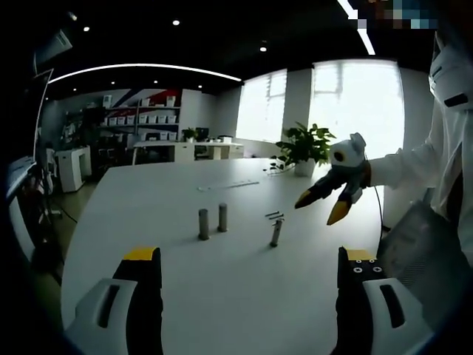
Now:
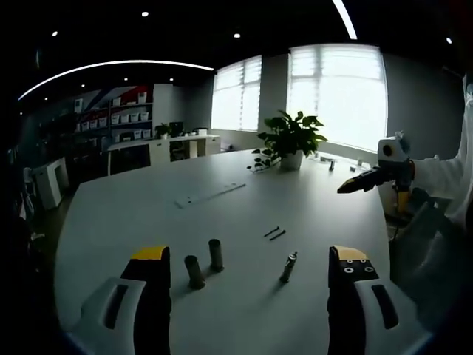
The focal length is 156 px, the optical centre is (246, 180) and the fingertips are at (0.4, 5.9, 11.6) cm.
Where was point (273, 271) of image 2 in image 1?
[265, 238]
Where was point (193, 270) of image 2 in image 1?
[203, 220]
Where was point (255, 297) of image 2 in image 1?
[247, 252]
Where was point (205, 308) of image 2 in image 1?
[205, 253]
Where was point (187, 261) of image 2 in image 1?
[200, 213]
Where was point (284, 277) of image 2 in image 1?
[273, 242]
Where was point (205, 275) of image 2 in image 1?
[211, 232]
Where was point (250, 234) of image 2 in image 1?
[254, 214]
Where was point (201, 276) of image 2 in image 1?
[208, 230]
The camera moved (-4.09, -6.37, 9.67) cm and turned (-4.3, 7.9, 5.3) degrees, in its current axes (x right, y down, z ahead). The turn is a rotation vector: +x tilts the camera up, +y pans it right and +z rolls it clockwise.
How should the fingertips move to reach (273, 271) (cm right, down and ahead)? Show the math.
In image 1: (265, 238)
Lens distortion: too large to triangulate
Estimated depth ≈ 24.9 cm
Right of the camera ≈ 4.9 cm
Down from the camera ≈ 16.9 cm
From the fingertips = (right, down, depth) - fingertips = (4.9, 16.9, 24.9) - (0.4, 5.9, 11.6) = (4.5, 11.0, 13.3) cm
Would closing now pinch that exact spot? no
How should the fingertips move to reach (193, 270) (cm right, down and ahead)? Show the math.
In image 1: (203, 220)
Lens distortion: too large to triangulate
Estimated depth ≈ 18.8 cm
Right of the camera ≈ -7.7 cm
Down from the camera ≈ 13.0 cm
From the fingertips = (right, down, depth) - fingertips = (-7.7, 13.0, 18.8) - (0.4, 5.9, 11.6) = (-8.1, 7.1, 7.2) cm
Would closing now pinch that exact spot? no
